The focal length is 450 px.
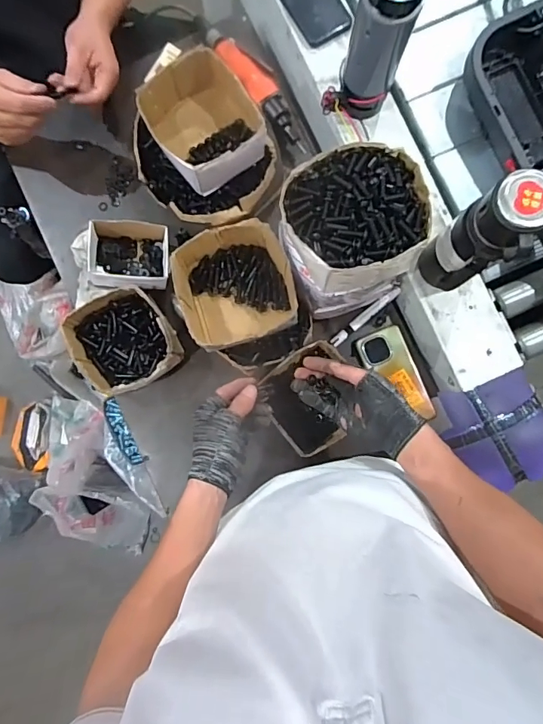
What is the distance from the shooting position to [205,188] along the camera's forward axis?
2.187 feet

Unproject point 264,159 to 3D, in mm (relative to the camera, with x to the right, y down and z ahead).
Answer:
(-11, -312, 686)

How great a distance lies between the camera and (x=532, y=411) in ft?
3.488

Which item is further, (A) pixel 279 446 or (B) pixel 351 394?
(A) pixel 279 446

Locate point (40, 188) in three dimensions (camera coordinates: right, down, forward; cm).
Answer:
(-40.1, -30.1, 77.2)

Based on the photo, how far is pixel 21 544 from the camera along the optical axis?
1642 mm

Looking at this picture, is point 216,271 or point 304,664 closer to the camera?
point 304,664

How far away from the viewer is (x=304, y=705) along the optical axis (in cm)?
24.5

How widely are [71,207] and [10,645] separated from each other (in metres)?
1.601

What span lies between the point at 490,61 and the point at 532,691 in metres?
0.783

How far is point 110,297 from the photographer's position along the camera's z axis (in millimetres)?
701

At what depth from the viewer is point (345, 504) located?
1.500ft

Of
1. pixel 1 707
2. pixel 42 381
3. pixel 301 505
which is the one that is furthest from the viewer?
pixel 1 707

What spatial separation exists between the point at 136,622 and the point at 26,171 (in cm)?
73.9

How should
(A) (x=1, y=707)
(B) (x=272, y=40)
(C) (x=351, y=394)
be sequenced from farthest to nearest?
1. (A) (x=1, y=707)
2. (B) (x=272, y=40)
3. (C) (x=351, y=394)

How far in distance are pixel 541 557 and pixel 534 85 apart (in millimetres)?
659

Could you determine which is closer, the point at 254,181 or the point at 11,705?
the point at 254,181

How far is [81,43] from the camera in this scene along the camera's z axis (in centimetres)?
67.1

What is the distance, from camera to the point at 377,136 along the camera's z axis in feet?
2.271

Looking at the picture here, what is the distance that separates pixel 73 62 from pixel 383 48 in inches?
18.26

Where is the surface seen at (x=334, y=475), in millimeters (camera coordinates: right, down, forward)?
(72, 129, 508)

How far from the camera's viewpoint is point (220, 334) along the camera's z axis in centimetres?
65.2

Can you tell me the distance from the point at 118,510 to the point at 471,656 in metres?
1.115
